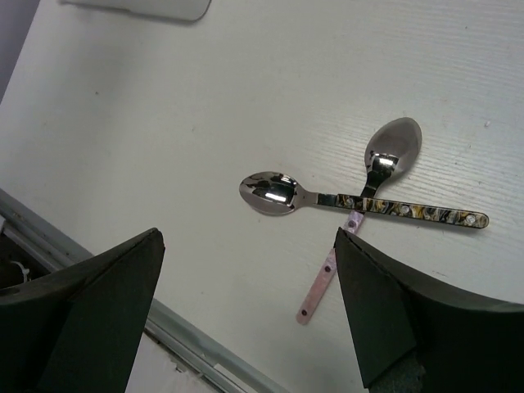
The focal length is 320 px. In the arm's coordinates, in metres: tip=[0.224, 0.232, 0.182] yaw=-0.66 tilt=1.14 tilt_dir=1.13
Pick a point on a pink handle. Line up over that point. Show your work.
Pink handle: at (328, 269)
Going straight down, the gripper lands at: (331, 253)
Error right in the picture ≈ -0.002 m
Error up in the picture ≈ -0.015 m
Picture right, in the arm's axes = (cos(yaw), sin(yaw)) = (cos(-0.66), sin(-0.66)) = (0.790, -0.613)
Picture up, in the arm's axes = (-sin(yaw), cos(yaw)) = (0.613, 0.790)
Move = error right * picture right + error up * picture up = -0.002 * (0.790, -0.613) + (-0.015) * (0.613, 0.790) = (-0.011, -0.011) m
Target = tip + move = (0.224, 0.232) + (-0.011, -0.011) = (0.213, 0.221) m
Distance to move = sqrt((-0.011)^2 + (-0.011)^2) = 0.016 m
Lined up before moving (within 0.02 m)? 0.016 < 0.02, so yes
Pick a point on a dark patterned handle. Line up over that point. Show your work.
Dark patterned handle: at (364, 205)
Going straight down, the gripper lands at: (331, 253)
Error right in the picture ≈ 0.034 m
Error up in the picture ≈ 0.040 m
Picture right, in the arm's axes = (cos(yaw), sin(yaw)) = (cos(-0.66), sin(-0.66)) = (0.790, -0.613)
Picture up, in the arm's axes = (-sin(yaw), cos(yaw)) = (0.613, 0.790)
Move = error right * picture right + error up * picture up = 0.034 * (0.790, -0.613) + 0.040 * (0.613, 0.790) = (0.051, 0.011) m
Target = tip + move = (0.224, 0.232) + (0.051, 0.011) = (0.275, 0.243) m
Distance to move = sqrt(0.051^2 + 0.011^2) = 0.052 m
Lined up before moving (within 0.02 m)? 0.052 >= 0.02, so no
